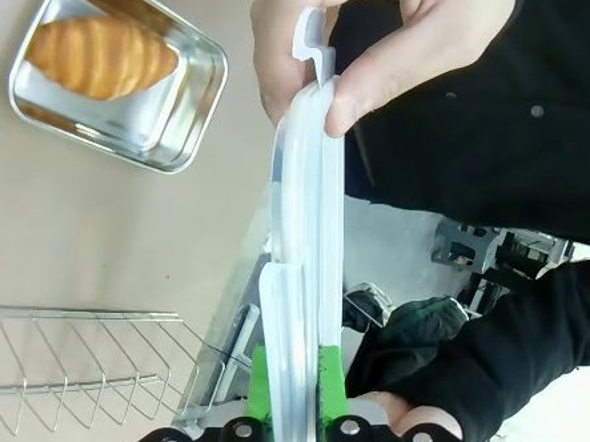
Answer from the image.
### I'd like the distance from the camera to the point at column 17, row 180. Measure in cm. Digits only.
36.4

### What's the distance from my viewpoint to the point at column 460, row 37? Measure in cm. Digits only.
17.5

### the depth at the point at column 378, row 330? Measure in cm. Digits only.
214.8

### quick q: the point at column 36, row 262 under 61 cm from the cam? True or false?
true

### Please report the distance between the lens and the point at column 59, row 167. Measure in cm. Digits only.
39.0

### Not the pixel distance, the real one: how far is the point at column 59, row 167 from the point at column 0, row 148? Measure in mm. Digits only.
59

